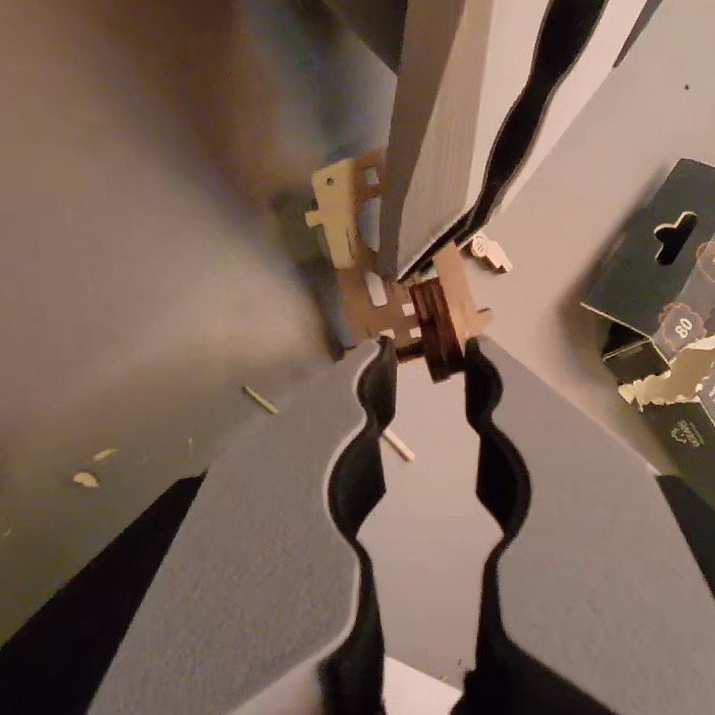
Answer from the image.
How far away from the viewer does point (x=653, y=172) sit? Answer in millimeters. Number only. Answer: 254
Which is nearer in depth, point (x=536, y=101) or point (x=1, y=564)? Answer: point (x=1, y=564)
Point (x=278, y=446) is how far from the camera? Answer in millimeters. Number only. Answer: 101
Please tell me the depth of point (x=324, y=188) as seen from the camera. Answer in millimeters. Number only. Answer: 162
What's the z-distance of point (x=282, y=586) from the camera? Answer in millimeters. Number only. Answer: 77
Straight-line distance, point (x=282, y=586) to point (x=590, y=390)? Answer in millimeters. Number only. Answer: 170
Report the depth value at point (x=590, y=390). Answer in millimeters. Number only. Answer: 222
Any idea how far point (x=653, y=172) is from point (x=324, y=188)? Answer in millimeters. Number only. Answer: 156
